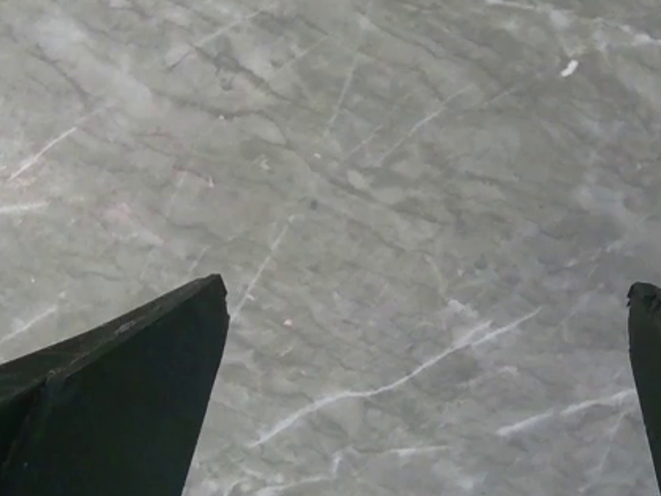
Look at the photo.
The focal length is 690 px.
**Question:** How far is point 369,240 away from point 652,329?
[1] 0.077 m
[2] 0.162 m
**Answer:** 2

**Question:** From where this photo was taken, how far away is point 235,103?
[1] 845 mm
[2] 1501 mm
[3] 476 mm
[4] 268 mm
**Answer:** 4

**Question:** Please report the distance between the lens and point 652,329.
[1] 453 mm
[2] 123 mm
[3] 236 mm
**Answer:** 2

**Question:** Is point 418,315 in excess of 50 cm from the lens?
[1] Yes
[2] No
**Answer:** 2

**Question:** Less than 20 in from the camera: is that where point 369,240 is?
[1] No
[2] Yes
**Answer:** 2

